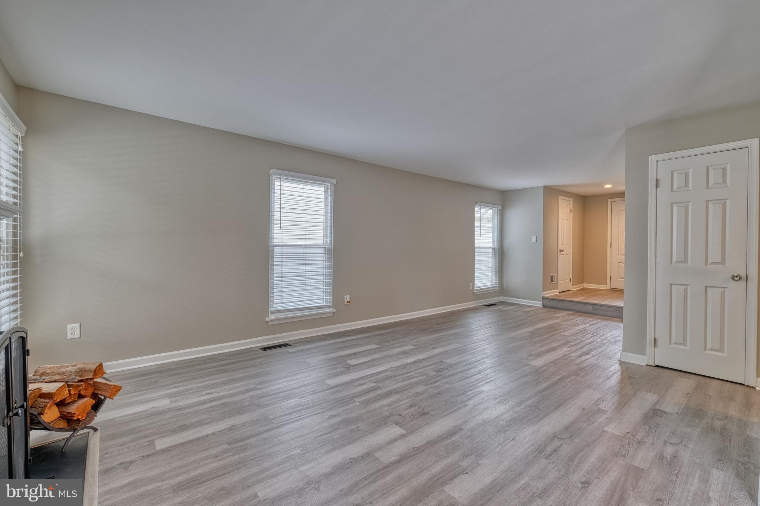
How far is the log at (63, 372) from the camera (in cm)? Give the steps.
Edge pixels: (30, 376), (105, 373)
True size ~ 45.6 cm
Size in pixels = sqrt((105 - 30)**2 + (376 - 373)**2) = 75 px
Focal length ~ 320 px
Depth = focal length * true size / size in pixels = 320 * 45.6 / 75 = 194.6 cm
